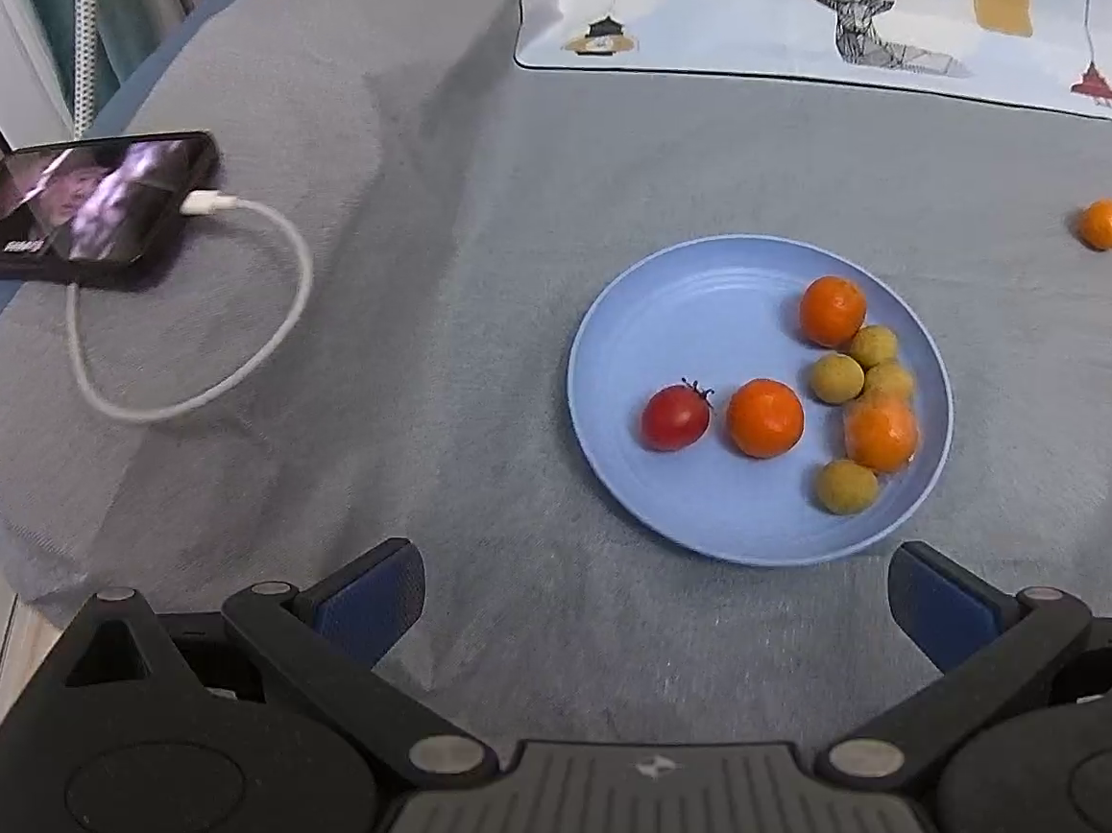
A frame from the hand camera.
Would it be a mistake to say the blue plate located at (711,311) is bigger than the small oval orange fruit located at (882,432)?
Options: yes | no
no
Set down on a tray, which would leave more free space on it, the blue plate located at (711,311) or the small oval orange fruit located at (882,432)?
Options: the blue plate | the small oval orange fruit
the small oval orange fruit
